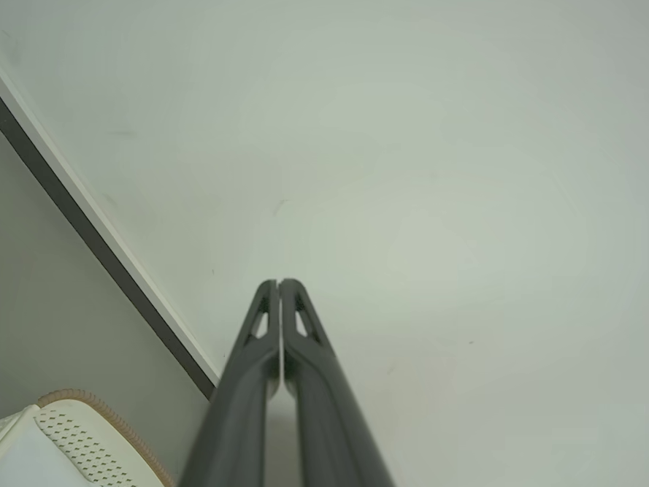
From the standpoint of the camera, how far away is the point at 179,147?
546 millimetres

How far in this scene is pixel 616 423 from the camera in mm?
836

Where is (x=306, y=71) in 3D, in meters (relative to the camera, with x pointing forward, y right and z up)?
(0.505, -0.026, 0.239)

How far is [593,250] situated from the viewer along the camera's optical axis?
2.105 feet

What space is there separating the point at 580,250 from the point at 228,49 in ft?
2.100

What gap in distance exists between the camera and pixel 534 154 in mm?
568

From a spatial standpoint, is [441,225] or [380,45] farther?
[441,225]

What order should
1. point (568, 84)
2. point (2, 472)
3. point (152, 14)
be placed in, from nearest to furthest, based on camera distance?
point (2, 472)
point (152, 14)
point (568, 84)

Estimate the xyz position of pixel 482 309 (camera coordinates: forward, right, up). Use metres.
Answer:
(0.698, 0.292, -0.124)

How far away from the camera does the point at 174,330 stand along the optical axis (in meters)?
0.714

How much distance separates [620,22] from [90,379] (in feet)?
3.017

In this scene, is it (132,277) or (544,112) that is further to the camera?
(132,277)

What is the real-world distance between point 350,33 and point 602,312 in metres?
0.657

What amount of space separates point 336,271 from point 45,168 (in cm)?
54.4

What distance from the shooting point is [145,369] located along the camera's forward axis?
26.12 inches

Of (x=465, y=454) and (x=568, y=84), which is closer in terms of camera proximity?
(x=568, y=84)

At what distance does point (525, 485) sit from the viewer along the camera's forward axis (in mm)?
954

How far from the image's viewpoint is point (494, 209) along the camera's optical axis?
23.90 inches

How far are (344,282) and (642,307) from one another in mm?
536

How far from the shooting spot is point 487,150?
1.850 ft

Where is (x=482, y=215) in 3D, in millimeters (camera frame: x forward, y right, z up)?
(612, 252, 45)

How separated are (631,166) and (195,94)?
0.651m

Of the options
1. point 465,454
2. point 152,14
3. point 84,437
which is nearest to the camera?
point 84,437
